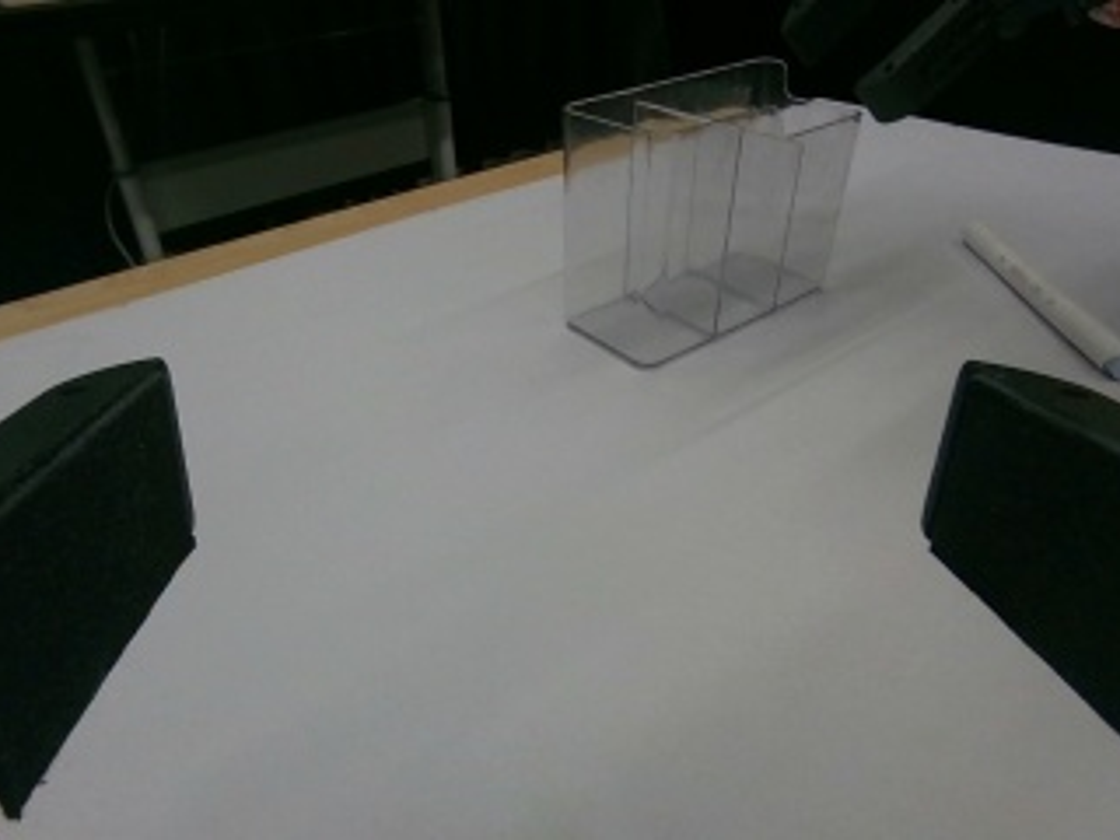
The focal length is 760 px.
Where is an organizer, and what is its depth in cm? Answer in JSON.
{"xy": [705, 211], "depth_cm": 31.2}
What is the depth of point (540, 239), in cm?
47.1
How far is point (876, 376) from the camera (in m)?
0.325
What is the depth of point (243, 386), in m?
0.356
